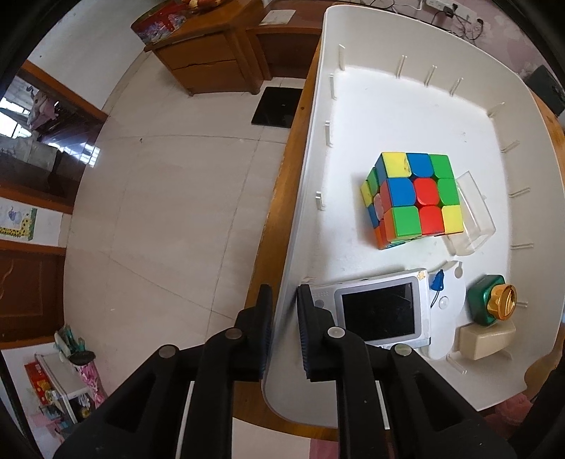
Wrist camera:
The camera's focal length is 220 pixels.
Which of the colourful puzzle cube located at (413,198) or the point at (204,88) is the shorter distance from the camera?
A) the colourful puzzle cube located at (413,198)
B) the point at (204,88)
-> A
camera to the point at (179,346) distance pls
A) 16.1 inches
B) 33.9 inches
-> B
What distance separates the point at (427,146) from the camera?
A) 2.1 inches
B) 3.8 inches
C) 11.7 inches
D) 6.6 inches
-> D
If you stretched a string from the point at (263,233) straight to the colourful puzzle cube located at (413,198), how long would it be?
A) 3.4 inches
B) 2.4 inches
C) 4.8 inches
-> C
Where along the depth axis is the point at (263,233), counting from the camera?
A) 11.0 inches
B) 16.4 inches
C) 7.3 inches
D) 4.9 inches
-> C
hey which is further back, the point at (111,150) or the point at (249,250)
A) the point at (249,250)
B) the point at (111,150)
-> B
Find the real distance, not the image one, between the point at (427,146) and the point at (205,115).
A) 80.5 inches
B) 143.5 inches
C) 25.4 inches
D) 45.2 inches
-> D
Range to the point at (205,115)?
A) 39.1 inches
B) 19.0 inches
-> A
